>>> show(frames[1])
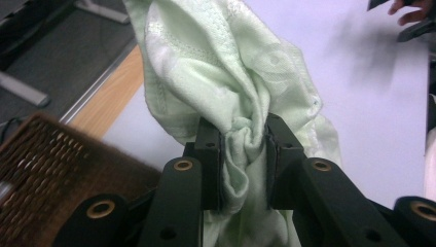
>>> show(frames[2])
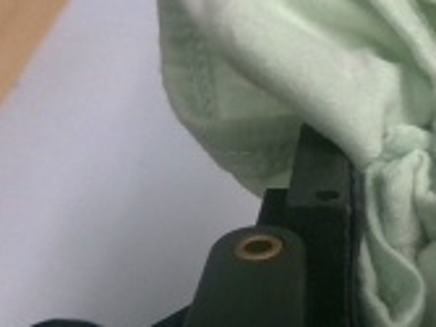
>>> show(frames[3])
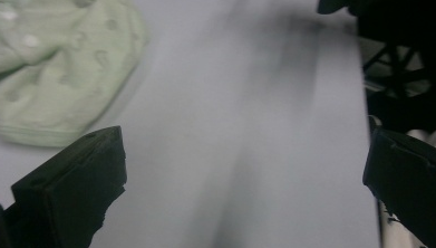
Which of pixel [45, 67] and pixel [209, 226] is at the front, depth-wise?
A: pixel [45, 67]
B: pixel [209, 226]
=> B
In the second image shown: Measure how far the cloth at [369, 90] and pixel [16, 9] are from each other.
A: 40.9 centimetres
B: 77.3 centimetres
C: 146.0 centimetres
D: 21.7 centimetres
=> A
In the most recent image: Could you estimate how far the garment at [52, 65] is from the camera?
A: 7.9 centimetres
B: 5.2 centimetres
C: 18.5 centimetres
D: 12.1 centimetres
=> C
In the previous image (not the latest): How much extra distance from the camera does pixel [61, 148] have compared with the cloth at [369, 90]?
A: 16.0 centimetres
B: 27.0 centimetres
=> B
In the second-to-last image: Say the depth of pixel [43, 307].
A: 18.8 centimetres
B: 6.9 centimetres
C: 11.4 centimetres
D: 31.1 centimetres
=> D
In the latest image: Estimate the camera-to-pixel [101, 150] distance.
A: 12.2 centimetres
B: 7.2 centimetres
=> B
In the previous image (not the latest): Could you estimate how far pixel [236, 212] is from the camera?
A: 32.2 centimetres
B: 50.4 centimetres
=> A
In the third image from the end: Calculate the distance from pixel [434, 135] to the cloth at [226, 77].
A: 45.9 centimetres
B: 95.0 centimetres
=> A
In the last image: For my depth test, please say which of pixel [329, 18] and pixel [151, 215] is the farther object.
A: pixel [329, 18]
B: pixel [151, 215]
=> A
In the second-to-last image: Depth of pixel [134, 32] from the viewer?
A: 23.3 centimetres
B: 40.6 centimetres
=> B
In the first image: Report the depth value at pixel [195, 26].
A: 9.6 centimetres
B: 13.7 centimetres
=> A
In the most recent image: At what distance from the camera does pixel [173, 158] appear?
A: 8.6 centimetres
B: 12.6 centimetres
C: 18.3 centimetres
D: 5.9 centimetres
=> C
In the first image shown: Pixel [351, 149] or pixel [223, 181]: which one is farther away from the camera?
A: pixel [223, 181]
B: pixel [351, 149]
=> B
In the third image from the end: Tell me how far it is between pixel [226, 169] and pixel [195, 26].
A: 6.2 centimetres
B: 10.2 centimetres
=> A
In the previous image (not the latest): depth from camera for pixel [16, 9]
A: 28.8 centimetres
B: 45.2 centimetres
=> B
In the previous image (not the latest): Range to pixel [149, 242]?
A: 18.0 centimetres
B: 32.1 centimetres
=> B
